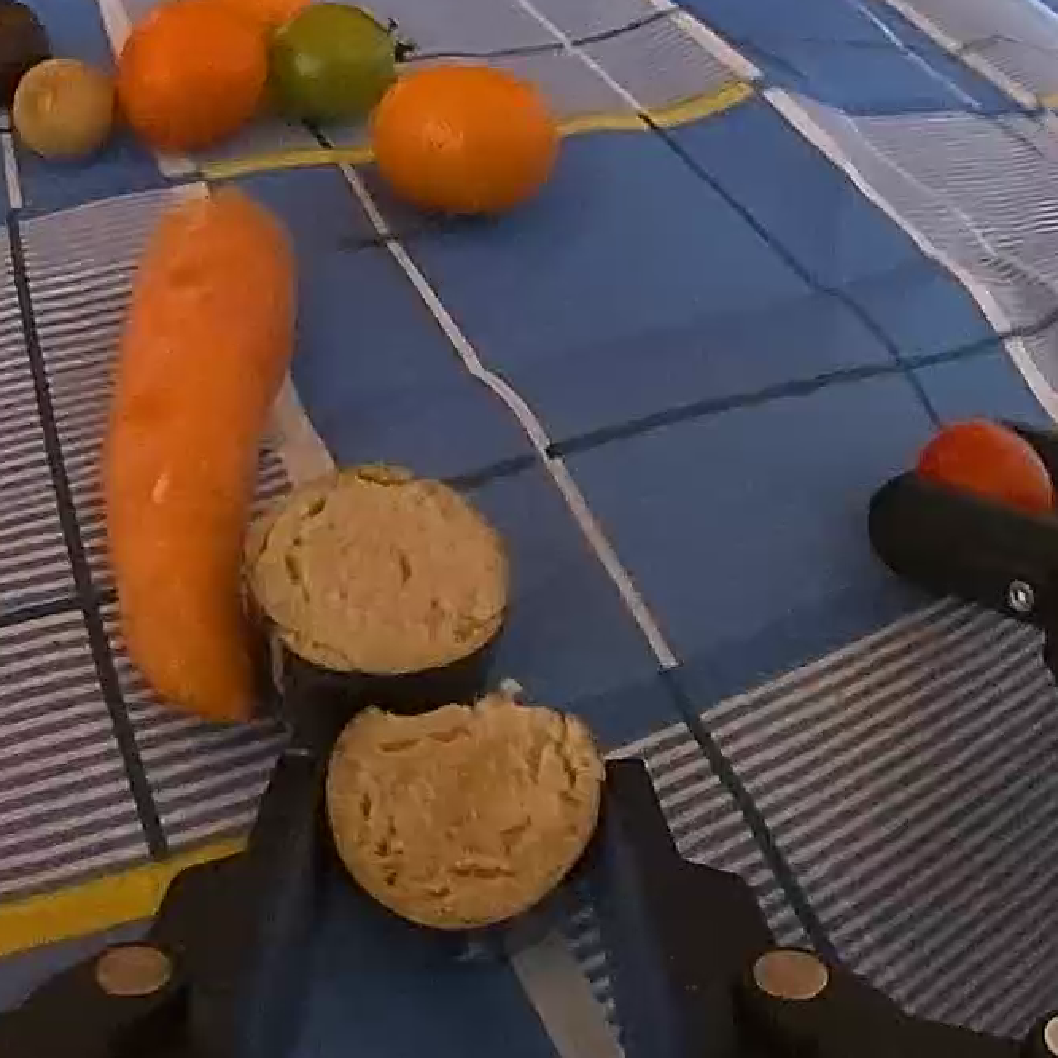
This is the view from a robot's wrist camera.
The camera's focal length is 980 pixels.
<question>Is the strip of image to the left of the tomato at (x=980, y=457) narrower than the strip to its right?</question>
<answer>no</answer>
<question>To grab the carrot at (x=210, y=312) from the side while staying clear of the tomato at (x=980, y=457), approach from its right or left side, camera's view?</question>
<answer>left</answer>
